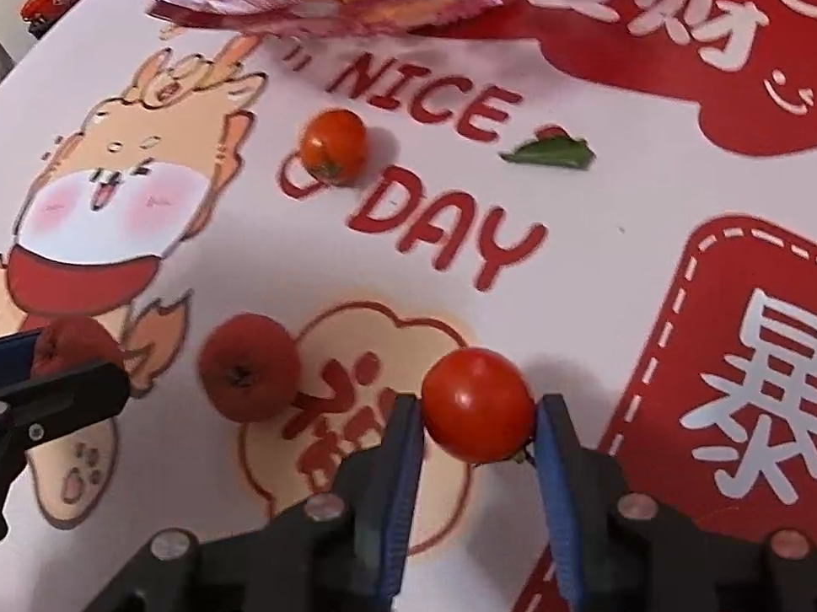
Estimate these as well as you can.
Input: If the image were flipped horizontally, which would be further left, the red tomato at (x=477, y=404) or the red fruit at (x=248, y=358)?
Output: The red tomato.
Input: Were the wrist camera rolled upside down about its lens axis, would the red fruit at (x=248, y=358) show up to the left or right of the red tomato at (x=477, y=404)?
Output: Right.
